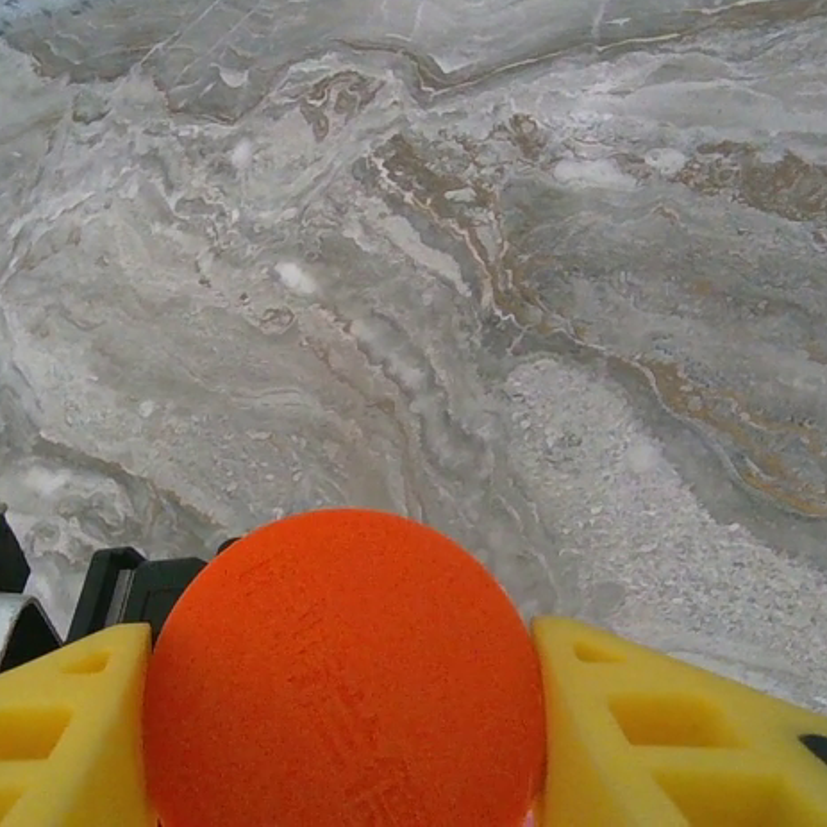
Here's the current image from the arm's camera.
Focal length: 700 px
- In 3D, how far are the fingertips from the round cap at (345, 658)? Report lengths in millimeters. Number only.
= 16
